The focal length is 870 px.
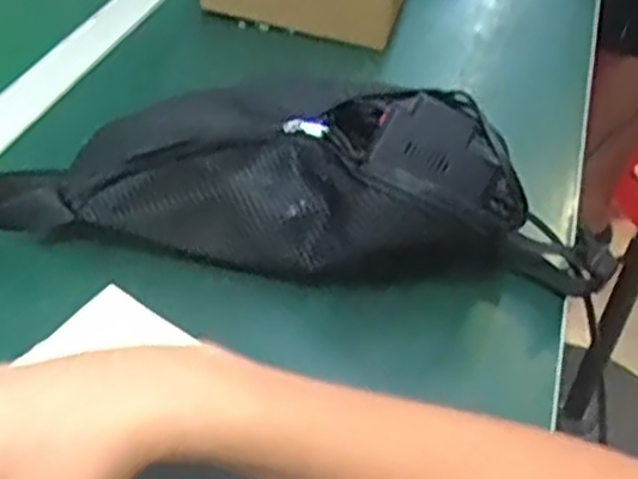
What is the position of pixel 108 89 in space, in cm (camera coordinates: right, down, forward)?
(-16.9, -12.1, 70.0)

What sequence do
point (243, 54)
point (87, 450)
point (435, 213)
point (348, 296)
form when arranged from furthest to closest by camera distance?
1. point (243, 54)
2. point (348, 296)
3. point (435, 213)
4. point (87, 450)

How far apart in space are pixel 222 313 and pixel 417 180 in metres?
0.147

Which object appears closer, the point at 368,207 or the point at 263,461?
the point at 263,461

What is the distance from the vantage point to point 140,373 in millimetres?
318

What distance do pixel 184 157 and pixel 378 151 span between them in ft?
0.392

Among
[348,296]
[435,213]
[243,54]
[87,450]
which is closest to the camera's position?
[87,450]

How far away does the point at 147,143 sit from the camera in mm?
533

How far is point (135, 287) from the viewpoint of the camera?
1.718 feet

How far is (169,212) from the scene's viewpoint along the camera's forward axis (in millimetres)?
525

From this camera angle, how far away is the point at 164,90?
736mm

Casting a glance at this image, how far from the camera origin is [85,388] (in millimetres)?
307

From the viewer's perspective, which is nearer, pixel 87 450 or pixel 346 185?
pixel 87 450

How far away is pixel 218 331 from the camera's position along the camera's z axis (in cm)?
53.9

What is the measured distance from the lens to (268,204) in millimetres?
513

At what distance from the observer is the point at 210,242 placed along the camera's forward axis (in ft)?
1.724

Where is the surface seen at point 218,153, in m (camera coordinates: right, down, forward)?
(-0.061, -0.052, 0.530)

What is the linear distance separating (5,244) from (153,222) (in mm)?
88

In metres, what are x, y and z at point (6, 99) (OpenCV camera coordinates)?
(-0.238, -0.106, 0.664)

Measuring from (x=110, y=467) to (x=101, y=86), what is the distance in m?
0.453

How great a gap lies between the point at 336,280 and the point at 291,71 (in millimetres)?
240

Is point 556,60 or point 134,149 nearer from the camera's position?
point 134,149

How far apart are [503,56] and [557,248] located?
0.371 metres
